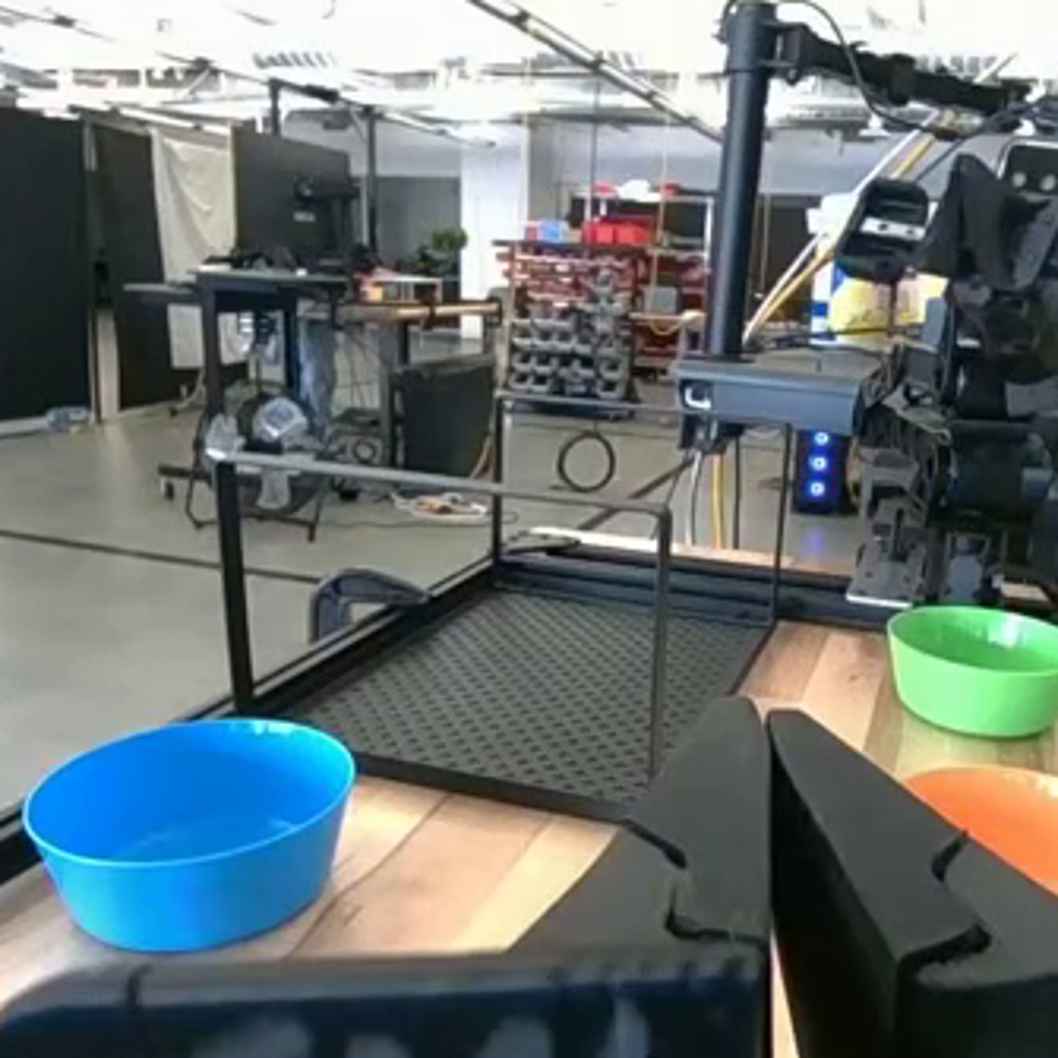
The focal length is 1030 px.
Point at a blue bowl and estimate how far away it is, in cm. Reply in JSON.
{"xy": [184, 819], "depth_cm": 41.7}
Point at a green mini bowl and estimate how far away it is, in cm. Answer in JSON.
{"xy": [1005, 686], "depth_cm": 47.5}
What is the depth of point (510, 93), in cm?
327.9
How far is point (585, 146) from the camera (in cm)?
332.9
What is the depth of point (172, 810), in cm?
41.7
